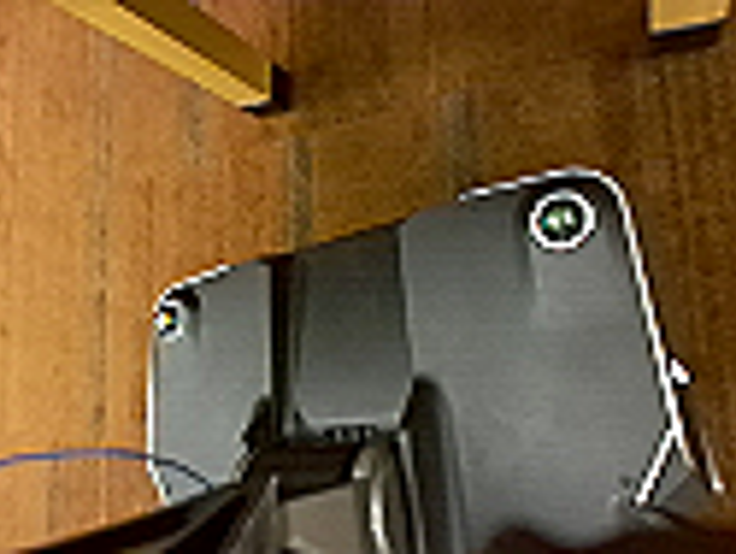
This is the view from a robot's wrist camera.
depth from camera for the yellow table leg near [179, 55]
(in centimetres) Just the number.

82.6

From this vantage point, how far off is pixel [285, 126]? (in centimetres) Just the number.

102.9

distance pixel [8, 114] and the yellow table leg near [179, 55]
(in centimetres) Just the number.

103.3

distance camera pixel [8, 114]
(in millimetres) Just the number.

1530

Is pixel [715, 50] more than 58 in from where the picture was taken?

No

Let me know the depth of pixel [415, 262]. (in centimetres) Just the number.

57.0

